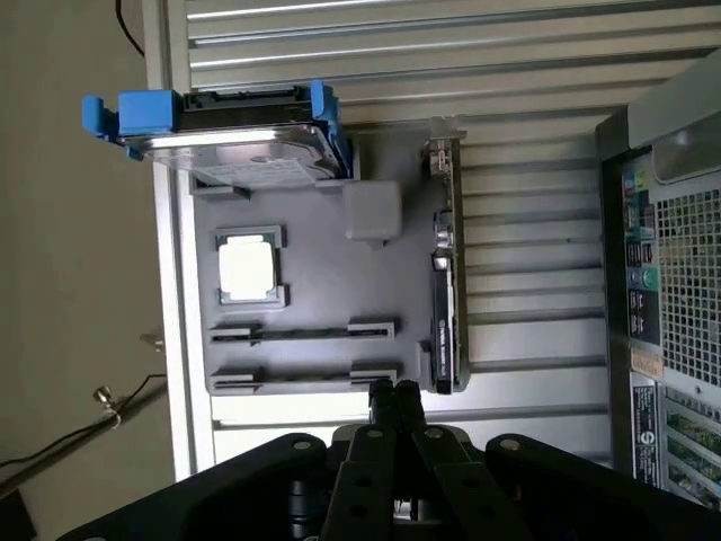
- depth from camera for the point at (x=363, y=481)
A rough figure will do. Tell me briefly.
- The point at (x=363, y=481) has a depth from the camera of 0.1m.
- depth from camera for the point at (x=285, y=83)
A rough figure will do. Tell me briefly.
- The point at (x=285, y=83) has a depth from the camera of 0.4m.
- depth from camera for the point at (x=371, y=258)
A rough figure will do. Tell me briefly.
- The point at (x=371, y=258) has a depth from the camera of 0.4m.
- depth from camera for the point at (x=98, y=508)
A rough figure will do. Tell me briefly.
- The point at (x=98, y=508) has a depth from the camera of 1.3m.
- depth from camera for the point at (x=112, y=81)
A rough figure will do. Tell me briefly.
- The point at (x=112, y=81) has a depth from the camera of 1.2m.
- depth from camera for the point at (x=41, y=198)
A rough figure will do. Tell me briefly.
- The point at (x=41, y=198) has a depth from the camera of 1.3m.
- How far does the camera sit from the point at (x=74, y=310)? A rough figure will do. Tell me briefly.
- The point at (x=74, y=310) appears at a camera distance of 1.3m.
